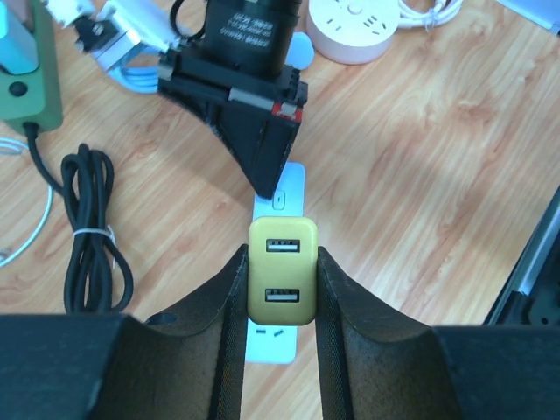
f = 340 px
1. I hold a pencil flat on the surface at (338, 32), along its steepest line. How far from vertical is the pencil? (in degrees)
89°
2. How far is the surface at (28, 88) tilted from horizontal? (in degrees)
2°
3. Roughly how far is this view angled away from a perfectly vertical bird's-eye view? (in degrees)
16°
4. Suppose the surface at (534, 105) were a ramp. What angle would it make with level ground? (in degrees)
0°
